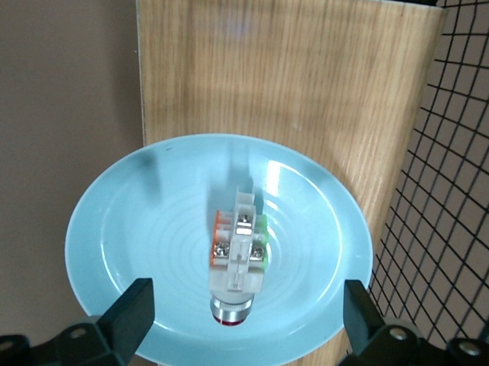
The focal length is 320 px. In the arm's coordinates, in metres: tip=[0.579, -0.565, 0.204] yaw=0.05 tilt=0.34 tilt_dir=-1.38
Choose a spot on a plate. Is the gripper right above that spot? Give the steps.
Plate: pixel (125, 222)
Where the gripper would land: (249, 279)
Gap right in the picture ≈ -0.075 m
Gap up in the picture ≈ 0.018 m
Picture right, in the arm's axes = (cos(yaw), sin(yaw)) = (cos(0.05), sin(0.05)) = (0.999, 0.050)
Picture up, in the arm's axes = (-sin(yaw), cos(yaw)) = (-0.050, 0.999)
Move = gap right · picture right + gap up · picture up = -0.075 · (0.999, 0.050) + 0.018 · (-0.050, 0.999) = (-0.076, 0.014) m
Goal = tip + move = (0.579, -0.565) + (-0.076, 0.014) = (0.503, -0.551) m
Distance to move = √((-0.076)² + 0.014²) = 0.077 m
Lined up (within 0.02 m)? 0.077 ≥ 0.02, so no
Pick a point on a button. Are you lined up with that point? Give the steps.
Button: pixel (238, 254)
Where the gripper would land: (249, 279)
Gap right in the picture ≈ -0.005 m
Gap up in the picture ≈ 0.016 m
Picture right, in the arm's axes = (cos(yaw), sin(yaw)) = (cos(0.05), sin(0.05)) = (0.999, 0.050)
Picture up, in the arm's axes = (-sin(yaw), cos(yaw)) = (-0.050, 0.999)
Move = gap right · picture right + gap up · picture up = -0.005 · (0.999, 0.050) + 0.016 · (-0.050, 0.999) = (-0.006, 0.016) m
Goal = tip + move = (0.579, -0.565) + (-0.006, 0.016) = (0.573, -0.549) m
Distance to move = √((-0.006)² + 0.016²) = 0.017 m
Lined up (within 0.02 m)? 0.017 < 0.02, so yes
